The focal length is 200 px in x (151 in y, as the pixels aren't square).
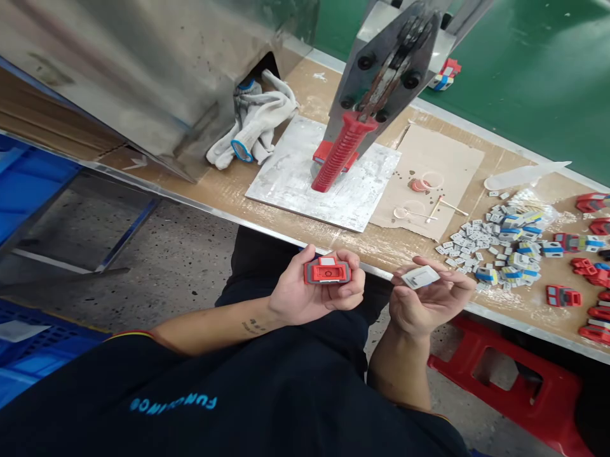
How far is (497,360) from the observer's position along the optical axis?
116.7 cm

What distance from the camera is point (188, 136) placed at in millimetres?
236

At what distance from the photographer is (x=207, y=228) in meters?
1.037

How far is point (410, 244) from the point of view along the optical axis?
33.7cm

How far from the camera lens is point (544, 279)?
36.8cm

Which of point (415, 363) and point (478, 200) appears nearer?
point (415, 363)

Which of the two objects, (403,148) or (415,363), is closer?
(415,363)

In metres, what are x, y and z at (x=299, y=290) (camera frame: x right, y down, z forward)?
(-0.006, 0.084, 0.202)

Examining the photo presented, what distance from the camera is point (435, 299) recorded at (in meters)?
0.230

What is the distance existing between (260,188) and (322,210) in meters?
0.106

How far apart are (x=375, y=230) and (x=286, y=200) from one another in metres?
0.161

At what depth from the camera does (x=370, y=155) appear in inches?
12.91

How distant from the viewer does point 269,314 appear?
0.221 m

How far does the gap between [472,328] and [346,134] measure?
1460 millimetres

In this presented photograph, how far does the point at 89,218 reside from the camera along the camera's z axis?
39.07 inches

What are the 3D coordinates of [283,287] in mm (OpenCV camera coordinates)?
(-22, 80, 203)

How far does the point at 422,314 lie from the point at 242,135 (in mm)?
355

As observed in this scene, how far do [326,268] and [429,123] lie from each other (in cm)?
41.2

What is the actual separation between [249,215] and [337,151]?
0.209 metres

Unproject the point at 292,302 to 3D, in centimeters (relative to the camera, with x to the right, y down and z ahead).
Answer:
(-1.3, 10.1, 20.3)
